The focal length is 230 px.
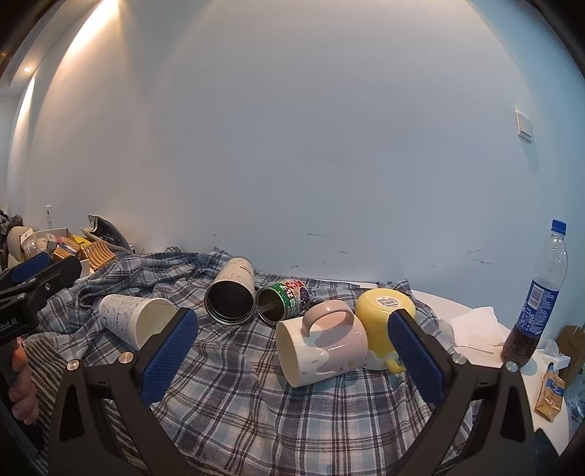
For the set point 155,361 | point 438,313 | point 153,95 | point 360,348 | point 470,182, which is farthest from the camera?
point 153,95

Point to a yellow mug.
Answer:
[384, 318]

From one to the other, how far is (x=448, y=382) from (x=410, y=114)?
0.583m

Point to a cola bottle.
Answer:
(538,297)

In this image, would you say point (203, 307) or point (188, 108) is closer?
point (203, 307)

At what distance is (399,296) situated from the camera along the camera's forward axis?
282 millimetres

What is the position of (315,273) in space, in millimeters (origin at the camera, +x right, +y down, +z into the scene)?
(61, 73, 569)

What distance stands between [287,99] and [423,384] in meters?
0.574

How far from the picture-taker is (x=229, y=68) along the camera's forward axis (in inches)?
17.77

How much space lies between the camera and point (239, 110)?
1.589 feet

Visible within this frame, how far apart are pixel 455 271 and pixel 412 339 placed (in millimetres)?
602

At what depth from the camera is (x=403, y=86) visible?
0.412 metres

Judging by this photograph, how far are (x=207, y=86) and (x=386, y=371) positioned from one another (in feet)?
2.429

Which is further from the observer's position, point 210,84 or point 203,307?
point 210,84

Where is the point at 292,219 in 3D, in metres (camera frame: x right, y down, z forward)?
(0.001, -0.060, 0.542)

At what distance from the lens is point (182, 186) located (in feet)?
1.823

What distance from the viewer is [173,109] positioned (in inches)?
19.59

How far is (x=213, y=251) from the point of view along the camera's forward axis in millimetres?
559

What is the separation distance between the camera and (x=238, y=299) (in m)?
0.386
